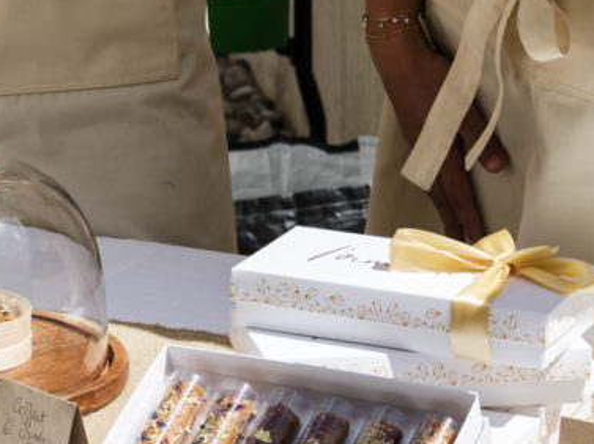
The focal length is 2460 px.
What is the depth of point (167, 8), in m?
2.391
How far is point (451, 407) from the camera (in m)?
1.595
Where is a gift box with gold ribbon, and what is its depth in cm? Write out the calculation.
Position in the image: (418, 295)
Edges: (232, 279), (593, 307)
Size in the image = √((593 − 232)² + (307 − 279)²) = 362 px
True size ≈ 25.6 cm
Depth = focal length × true size ÷ size in the image = 2460 × 25.6 ÷ 362 = 174.0 cm
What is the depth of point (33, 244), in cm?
187.8
